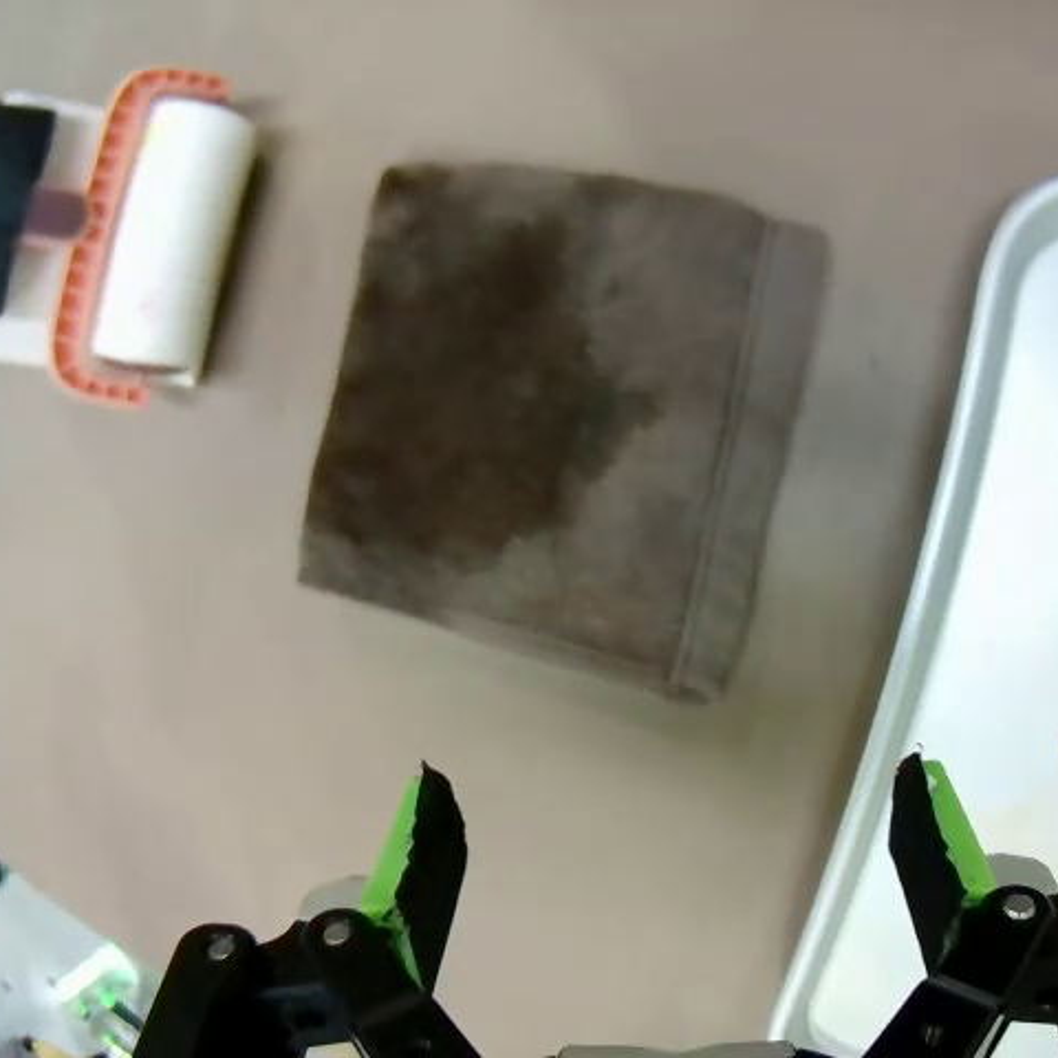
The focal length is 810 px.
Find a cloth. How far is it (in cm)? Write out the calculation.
Location: (543, 419)
Endpoints: (511, 641), (616, 174)
Size in pixels = sqrt((616 - 511)**2 + (641 - 174)**2) = 479 px
True size ~ 16.4 cm
Depth = focal length * true size / size in pixels = 810 * 16.4 / 479 = 27.7 cm
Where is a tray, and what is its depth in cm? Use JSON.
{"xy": [1043, 552], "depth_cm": 24.6}
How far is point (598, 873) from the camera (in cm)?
29.1
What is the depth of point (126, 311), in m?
0.248
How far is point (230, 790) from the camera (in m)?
0.325
